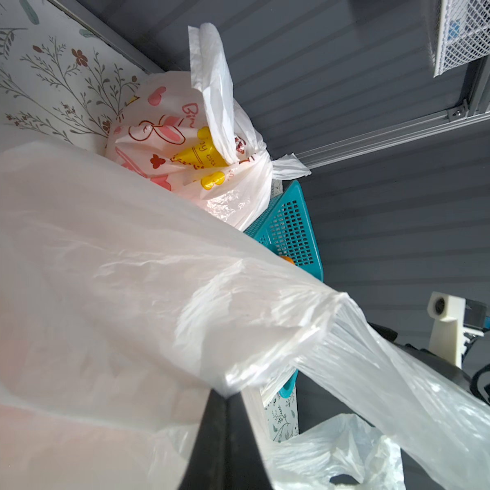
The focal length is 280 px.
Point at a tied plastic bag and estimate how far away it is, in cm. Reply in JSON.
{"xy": [183, 138], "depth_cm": 31.7}
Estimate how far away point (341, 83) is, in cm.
52.4
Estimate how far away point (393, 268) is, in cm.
67.4
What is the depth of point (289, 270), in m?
0.13
